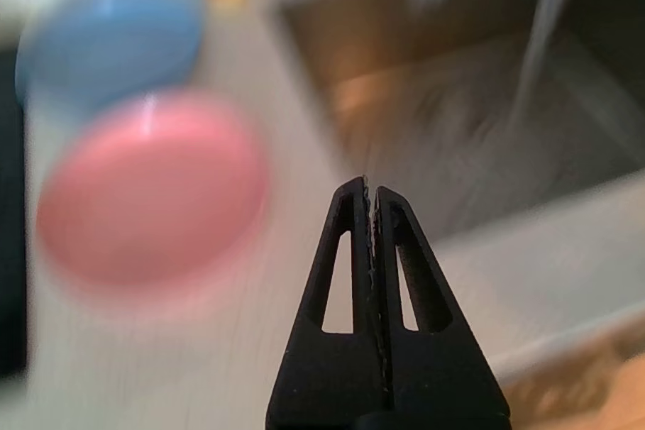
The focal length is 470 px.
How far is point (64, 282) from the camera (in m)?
0.359
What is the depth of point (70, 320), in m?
0.369
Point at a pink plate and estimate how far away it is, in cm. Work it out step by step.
Location: (154, 193)
Opposite edges: (46, 251), (254, 137)
Size in the image = sqrt((254 - 46)^2 + (251 - 137)^2) = 237 px
Actual size ≈ 19.8 cm
Distance = focal length * actual size / size in the image = 470 * 19.8 / 237 = 39.3 cm
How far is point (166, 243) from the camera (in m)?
0.397
